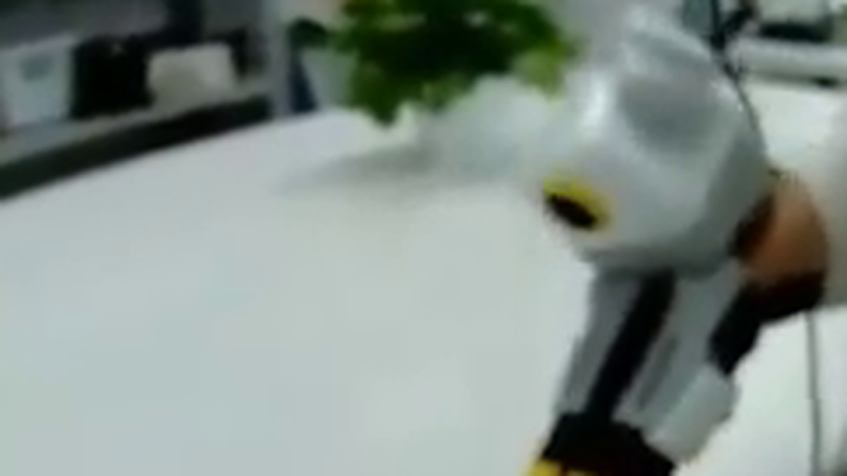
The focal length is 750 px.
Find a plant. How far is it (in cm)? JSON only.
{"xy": [428, 33], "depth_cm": 91.1}
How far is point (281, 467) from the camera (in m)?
0.412
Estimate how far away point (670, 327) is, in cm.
24.8
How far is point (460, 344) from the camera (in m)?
0.541
